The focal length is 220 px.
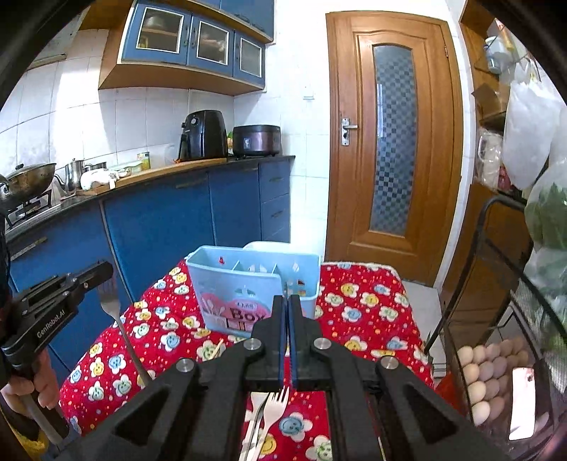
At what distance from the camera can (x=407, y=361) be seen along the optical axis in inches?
10.21

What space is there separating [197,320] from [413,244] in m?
1.377

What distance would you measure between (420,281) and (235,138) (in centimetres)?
160.7

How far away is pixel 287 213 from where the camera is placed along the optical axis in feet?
5.249

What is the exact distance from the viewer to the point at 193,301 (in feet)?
1.383

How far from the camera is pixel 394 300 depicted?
0.401 meters

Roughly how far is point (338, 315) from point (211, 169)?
765mm

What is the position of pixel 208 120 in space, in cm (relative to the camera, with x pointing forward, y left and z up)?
(93.8, 39.3, 64.9)

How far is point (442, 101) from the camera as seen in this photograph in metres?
0.820

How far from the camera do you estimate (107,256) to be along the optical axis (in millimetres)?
519

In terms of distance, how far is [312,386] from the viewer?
0.215 feet

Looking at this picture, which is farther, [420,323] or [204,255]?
[420,323]

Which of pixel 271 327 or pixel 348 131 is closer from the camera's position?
pixel 271 327

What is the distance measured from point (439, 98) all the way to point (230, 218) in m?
1.432

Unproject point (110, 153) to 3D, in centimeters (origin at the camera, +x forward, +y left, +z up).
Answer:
(77.0, 89.4, 48.0)

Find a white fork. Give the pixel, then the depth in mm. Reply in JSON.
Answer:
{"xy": [276, 407], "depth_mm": 221}

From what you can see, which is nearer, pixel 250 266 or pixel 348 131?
pixel 250 266

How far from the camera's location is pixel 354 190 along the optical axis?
1.336 metres

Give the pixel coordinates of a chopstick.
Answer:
(217, 349)

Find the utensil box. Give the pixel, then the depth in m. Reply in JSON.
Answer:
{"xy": [241, 283], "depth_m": 0.282}
